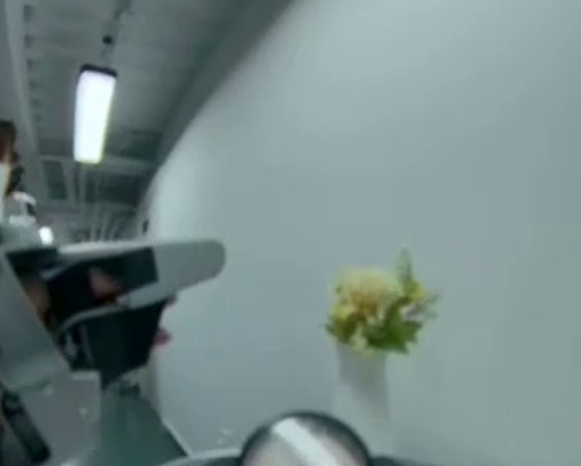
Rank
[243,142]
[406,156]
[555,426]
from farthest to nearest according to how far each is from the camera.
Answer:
[243,142] > [406,156] > [555,426]

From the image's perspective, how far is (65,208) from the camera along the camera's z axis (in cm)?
391.3

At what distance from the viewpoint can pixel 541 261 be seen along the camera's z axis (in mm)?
365

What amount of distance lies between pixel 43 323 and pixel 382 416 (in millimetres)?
385

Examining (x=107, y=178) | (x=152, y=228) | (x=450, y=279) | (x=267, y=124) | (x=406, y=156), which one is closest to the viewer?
(x=450, y=279)

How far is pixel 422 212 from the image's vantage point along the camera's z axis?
549mm

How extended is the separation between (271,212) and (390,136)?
47.2 centimetres

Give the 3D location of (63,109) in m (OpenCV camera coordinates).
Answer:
(-1.928, -1.158, 2.324)

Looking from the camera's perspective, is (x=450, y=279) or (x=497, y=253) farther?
(x=450, y=279)

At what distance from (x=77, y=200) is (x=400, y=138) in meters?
4.478

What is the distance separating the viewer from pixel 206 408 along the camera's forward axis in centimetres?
131.1

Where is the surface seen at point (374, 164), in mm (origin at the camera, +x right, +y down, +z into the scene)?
(181, -154, 667)

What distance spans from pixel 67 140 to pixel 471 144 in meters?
3.431

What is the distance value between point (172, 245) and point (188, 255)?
13 millimetres

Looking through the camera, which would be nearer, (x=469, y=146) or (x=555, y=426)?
(x=555, y=426)

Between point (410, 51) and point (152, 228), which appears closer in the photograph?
point (410, 51)

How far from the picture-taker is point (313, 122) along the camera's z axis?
2.859ft

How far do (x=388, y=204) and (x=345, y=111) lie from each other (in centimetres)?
29.2

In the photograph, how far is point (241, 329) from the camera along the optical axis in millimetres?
1083

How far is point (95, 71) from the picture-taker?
1.626 meters

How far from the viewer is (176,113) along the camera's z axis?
2463 mm

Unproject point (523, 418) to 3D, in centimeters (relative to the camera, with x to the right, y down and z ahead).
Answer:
(35.6, 25.9, 32.5)

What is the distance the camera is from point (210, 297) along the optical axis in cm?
137.0
